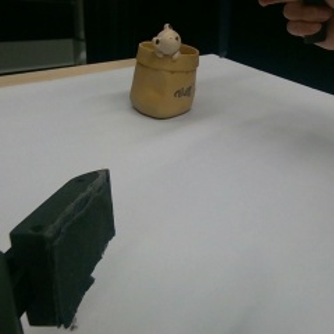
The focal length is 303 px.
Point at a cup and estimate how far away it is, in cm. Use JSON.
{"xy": [164, 86], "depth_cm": 35.2}
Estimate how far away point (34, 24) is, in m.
1.65
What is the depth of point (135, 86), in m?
0.37
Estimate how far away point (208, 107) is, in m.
0.43
